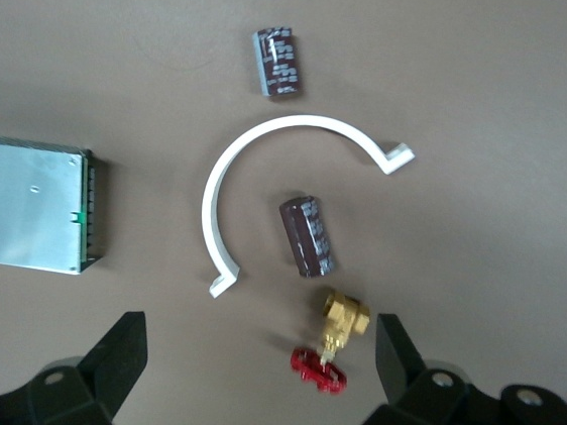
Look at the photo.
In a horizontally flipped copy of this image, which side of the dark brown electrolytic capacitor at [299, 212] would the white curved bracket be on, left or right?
left
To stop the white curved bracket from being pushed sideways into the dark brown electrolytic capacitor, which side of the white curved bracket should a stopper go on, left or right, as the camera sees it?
left
